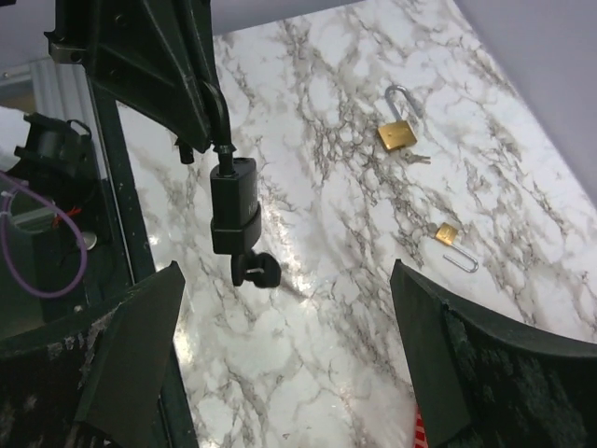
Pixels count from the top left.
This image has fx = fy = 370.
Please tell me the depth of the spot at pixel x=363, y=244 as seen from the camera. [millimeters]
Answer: 569
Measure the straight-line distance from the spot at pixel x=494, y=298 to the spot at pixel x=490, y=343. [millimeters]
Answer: 547
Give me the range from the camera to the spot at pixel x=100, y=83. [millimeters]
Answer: 209
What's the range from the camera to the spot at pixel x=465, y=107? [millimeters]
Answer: 668
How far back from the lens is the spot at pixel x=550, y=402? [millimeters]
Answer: 56
